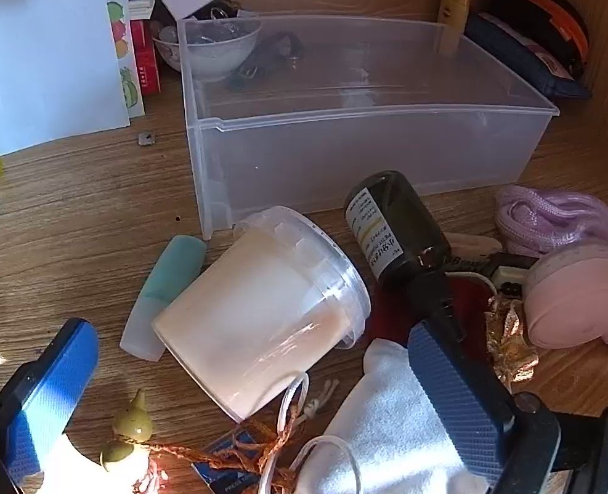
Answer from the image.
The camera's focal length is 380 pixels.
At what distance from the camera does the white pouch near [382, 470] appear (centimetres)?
About 10.9 centimetres.

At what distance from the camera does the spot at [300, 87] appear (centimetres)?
About 32.7 centimetres.

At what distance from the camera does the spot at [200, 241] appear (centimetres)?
About 20.7 centimetres.

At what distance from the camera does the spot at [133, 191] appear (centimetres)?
About 23.0 centimetres.

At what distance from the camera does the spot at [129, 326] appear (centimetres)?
About 16.8 centimetres.

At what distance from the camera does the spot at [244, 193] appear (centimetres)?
About 20.1 centimetres.

